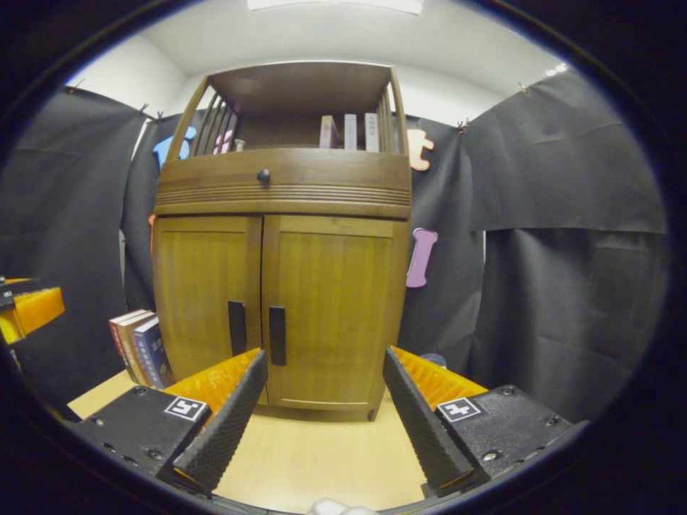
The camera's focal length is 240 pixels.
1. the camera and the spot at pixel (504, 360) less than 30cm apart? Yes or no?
no
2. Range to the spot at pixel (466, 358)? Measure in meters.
around 0.967m
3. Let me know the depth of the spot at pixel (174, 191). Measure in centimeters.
around 37.8cm
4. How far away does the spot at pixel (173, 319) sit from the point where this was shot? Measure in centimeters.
around 40.1cm
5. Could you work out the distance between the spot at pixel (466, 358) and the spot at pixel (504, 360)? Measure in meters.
around 0.298m
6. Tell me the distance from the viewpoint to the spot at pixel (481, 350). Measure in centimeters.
around 87.6cm
